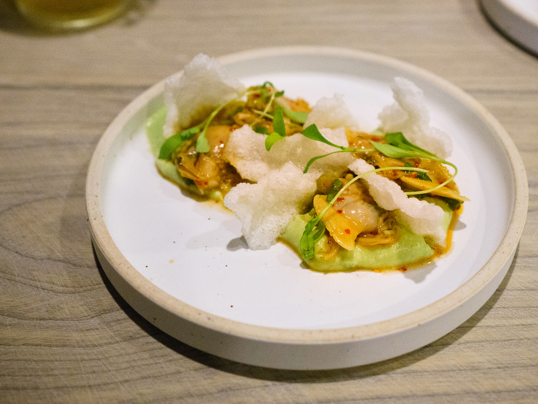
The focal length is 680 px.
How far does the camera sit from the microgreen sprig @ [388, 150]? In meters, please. The camera is 0.314 meters from the microgreen sprig @ [388, 150].
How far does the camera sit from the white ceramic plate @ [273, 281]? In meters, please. The camera is 0.294 meters from the white ceramic plate @ [273, 281].
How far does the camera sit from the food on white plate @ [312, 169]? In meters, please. The camera is 0.313 meters from the food on white plate @ [312, 169].
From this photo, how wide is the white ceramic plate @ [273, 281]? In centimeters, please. That'd be about 18.9 centimeters.
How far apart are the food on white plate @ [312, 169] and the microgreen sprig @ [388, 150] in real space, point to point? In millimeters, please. It's about 36 millimeters.
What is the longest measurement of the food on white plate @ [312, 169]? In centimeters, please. I'd guess 14.8 centimeters.
